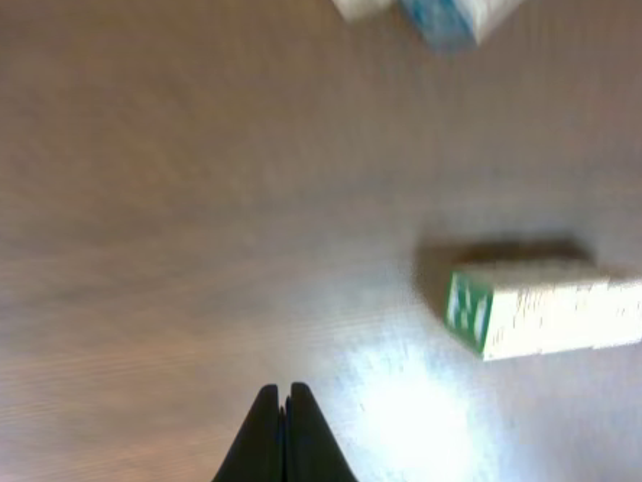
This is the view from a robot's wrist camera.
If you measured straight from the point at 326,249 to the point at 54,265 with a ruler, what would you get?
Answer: about 10.3 cm
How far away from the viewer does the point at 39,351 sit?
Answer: about 16.5 cm
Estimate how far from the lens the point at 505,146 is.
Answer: about 21.3 cm
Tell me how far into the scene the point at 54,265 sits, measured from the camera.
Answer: about 15.9 cm
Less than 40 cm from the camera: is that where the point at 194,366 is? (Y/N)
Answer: Y
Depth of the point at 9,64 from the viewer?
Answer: about 13.9 cm
